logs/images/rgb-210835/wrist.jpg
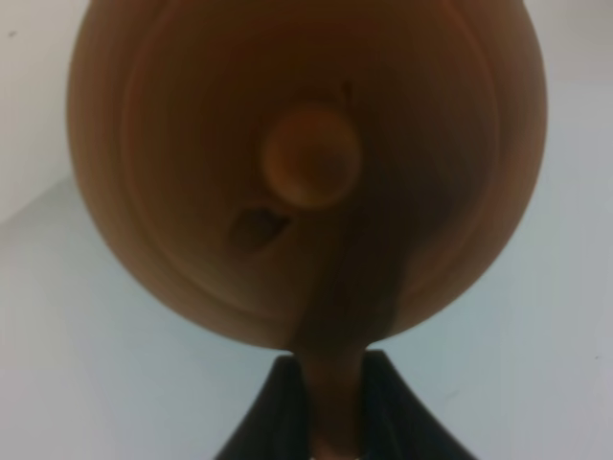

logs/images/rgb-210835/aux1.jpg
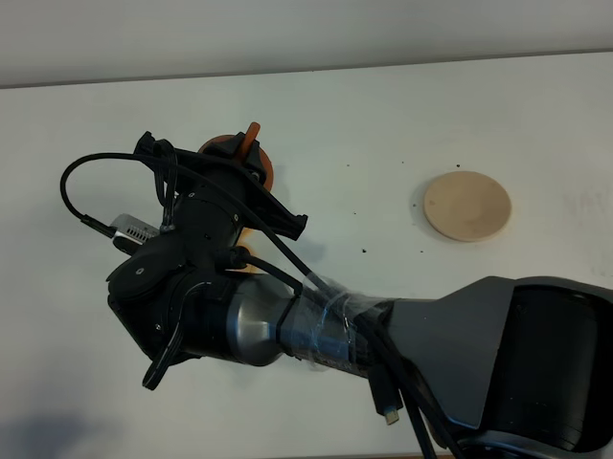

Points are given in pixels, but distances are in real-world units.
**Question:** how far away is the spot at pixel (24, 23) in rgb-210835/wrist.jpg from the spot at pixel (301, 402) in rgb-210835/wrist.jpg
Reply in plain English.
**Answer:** The distance separating the spot at pixel (301, 402) in rgb-210835/wrist.jpg and the spot at pixel (24, 23) in rgb-210835/wrist.jpg is roughly 24.7 cm.

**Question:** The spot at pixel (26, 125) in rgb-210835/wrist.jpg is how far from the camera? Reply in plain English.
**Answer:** Looking through the camera, the spot at pixel (26, 125) in rgb-210835/wrist.jpg is about 29.7 cm away.

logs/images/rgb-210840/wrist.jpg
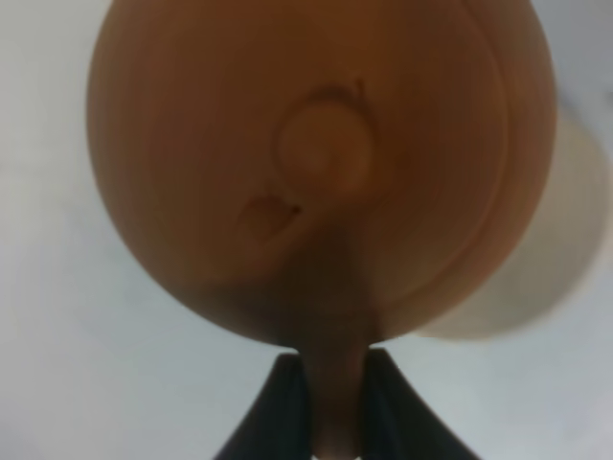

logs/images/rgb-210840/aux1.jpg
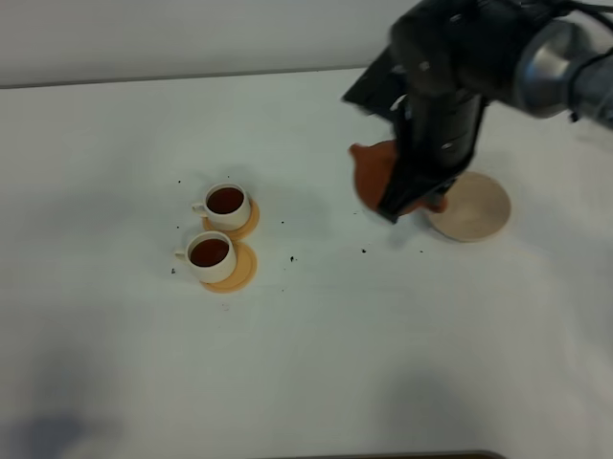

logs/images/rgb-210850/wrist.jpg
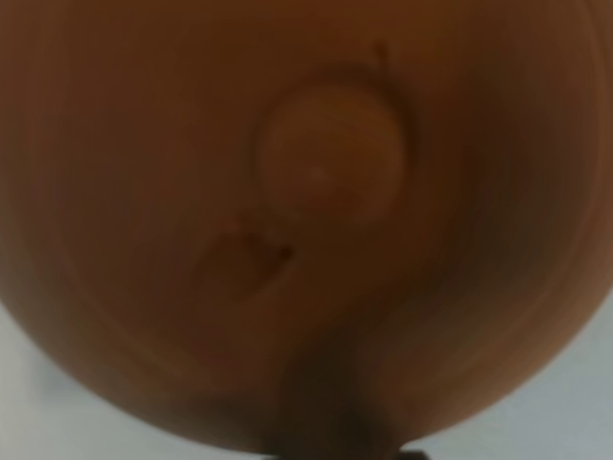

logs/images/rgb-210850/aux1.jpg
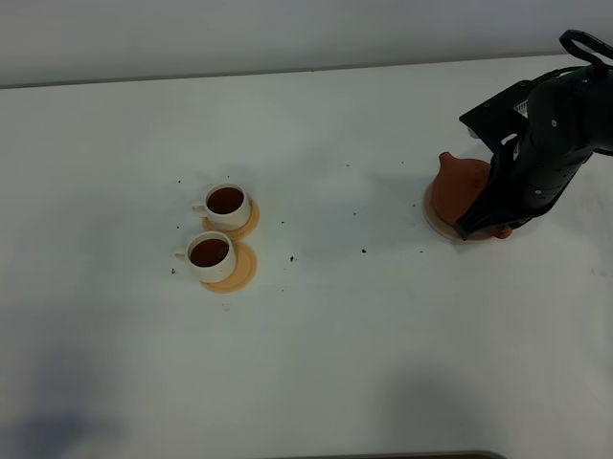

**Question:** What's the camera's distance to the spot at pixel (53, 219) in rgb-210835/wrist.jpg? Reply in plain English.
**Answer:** The estimated depth of the spot at pixel (53, 219) in rgb-210835/wrist.jpg from the camera is 30.6 cm.

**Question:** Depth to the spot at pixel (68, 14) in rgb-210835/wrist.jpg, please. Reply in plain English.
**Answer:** The spot at pixel (68, 14) in rgb-210835/wrist.jpg lies at roughly 27.6 cm from the camera.

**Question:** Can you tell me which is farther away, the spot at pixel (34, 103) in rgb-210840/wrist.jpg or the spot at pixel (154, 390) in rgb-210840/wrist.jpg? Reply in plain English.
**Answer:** When the spot at pixel (34, 103) in rgb-210840/wrist.jpg and the spot at pixel (154, 390) in rgb-210840/wrist.jpg are compared by camera distance, the farther is the spot at pixel (154, 390) in rgb-210840/wrist.jpg.

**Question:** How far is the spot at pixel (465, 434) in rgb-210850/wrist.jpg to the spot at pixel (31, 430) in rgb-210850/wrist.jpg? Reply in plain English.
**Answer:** The direct distance between the spot at pixel (465, 434) in rgb-210850/wrist.jpg and the spot at pixel (31, 430) in rgb-210850/wrist.jpg works out to 8.3 cm.

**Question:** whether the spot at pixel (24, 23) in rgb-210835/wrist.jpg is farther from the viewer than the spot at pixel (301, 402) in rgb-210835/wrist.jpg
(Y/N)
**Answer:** Y.

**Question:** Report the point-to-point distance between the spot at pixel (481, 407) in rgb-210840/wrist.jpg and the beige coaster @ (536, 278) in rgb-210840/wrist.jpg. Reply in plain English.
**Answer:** The direct distance between the spot at pixel (481, 407) in rgb-210840/wrist.jpg and the beige coaster @ (536, 278) in rgb-210840/wrist.jpg works out to 6.9 cm.

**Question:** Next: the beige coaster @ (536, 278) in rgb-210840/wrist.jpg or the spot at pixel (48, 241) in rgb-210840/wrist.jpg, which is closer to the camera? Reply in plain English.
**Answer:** Of the beige coaster @ (536, 278) in rgb-210840/wrist.jpg and the spot at pixel (48, 241) in rgb-210840/wrist.jpg, the one in front from the camera's view is the spot at pixel (48, 241) in rgb-210840/wrist.jpg.

